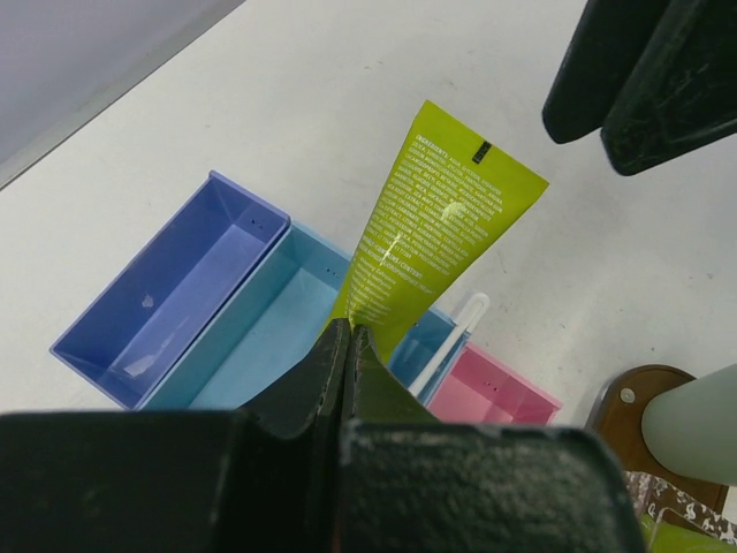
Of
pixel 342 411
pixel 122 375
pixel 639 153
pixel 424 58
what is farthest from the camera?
pixel 424 58

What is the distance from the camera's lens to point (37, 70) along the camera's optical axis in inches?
16.60

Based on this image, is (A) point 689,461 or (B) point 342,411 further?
(A) point 689,461

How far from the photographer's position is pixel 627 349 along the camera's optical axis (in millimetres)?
392

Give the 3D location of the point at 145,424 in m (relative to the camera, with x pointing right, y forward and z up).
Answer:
(-0.016, 0.033, -0.011)

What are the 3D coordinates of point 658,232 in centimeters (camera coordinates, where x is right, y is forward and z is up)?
(28.5, 43.7, 4.8)

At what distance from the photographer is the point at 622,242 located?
1.412ft

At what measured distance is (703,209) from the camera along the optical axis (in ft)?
1.48

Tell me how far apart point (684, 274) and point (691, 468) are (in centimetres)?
19.7

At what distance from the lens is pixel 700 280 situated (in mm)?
421

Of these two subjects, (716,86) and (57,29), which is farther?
(57,29)

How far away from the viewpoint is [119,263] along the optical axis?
0.39 meters

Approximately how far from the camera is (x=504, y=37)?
0.52m

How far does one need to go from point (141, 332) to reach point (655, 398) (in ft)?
1.34

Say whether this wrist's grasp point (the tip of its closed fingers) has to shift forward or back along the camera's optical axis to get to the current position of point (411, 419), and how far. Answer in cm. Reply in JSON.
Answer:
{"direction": "back", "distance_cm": 7.6}

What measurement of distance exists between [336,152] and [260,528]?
428mm

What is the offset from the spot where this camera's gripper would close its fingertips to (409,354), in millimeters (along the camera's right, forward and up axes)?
(41, 224, -43)

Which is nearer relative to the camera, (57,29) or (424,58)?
(57,29)

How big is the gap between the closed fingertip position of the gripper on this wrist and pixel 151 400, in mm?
198

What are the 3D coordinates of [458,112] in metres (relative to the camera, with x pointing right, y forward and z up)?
(0.097, 0.473, 0.178)

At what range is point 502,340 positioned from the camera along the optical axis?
1.273 ft

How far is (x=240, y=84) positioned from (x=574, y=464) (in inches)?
20.03

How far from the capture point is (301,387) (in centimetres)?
9.0

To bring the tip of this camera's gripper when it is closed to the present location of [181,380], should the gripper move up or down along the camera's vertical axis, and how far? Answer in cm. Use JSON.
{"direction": "down", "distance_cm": 5.1}

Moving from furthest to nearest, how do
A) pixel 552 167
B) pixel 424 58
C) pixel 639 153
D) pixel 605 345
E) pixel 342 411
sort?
pixel 424 58 → pixel 552 167 → pixel 605 345 → pixel 639 153 → pixel 342 411

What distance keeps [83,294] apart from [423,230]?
0.35m

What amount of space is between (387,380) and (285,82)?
451 millimetres
